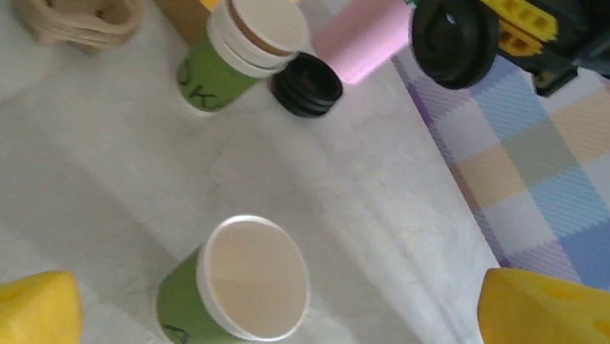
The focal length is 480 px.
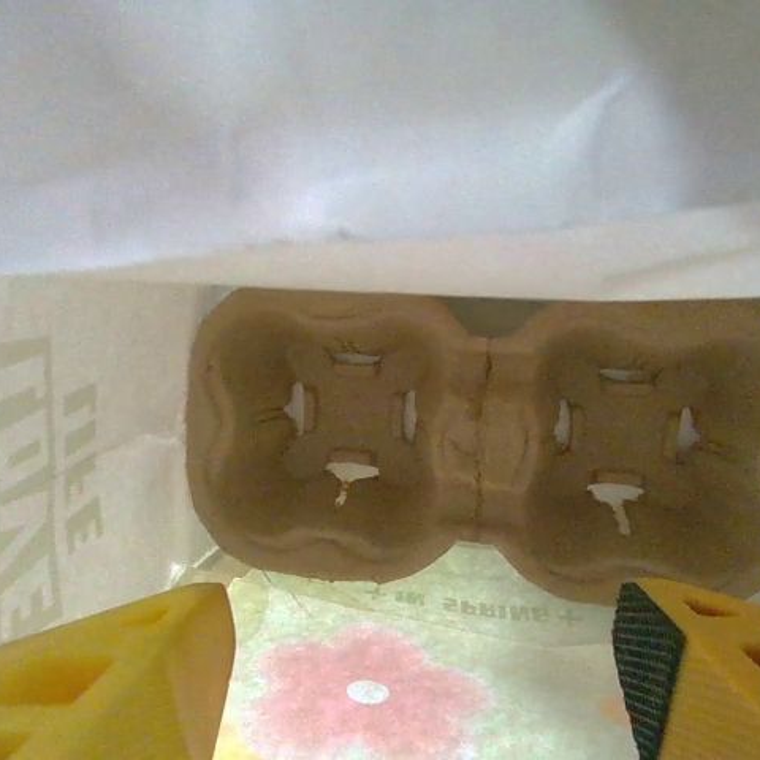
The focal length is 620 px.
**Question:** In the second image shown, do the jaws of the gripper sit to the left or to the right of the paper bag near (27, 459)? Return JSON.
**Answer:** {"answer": "right"}

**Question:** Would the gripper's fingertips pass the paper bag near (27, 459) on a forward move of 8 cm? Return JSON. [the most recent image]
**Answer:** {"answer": true}

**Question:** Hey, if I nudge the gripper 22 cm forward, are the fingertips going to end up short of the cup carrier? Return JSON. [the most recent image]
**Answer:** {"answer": false}

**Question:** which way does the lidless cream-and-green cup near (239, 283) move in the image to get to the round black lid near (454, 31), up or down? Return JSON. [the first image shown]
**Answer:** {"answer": "up"}

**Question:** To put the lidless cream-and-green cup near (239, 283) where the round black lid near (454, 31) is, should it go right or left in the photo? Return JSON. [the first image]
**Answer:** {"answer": "right"}

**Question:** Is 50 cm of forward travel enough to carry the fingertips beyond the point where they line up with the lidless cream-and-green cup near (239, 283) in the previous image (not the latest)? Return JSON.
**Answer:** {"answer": true}

